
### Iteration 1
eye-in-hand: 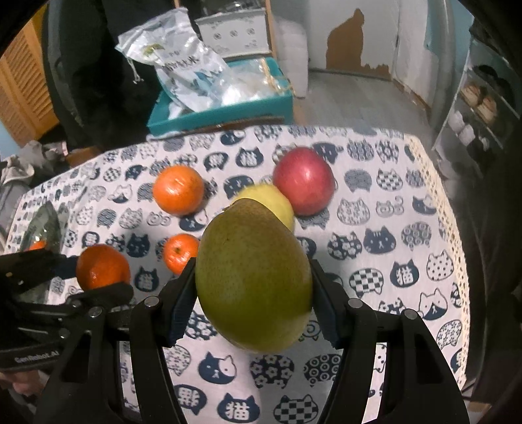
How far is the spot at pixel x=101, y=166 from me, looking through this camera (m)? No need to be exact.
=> 0.30

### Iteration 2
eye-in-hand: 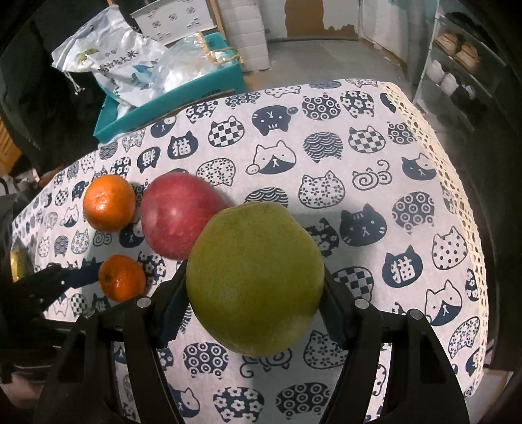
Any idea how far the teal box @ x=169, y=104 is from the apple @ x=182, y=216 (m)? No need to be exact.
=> 0.31
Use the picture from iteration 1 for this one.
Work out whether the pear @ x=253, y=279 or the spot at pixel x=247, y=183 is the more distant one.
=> spot at pixel x=247, y=183
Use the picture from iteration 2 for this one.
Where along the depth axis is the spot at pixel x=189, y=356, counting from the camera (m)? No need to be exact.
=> 0.13
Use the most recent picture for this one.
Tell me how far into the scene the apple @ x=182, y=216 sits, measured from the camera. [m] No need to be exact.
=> 0.14
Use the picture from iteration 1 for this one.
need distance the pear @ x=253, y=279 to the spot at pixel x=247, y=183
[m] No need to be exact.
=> 0.21
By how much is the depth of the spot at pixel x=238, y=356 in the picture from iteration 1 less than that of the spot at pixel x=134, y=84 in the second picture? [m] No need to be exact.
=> 0.17
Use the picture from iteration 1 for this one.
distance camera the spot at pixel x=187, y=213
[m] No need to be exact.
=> 0.24
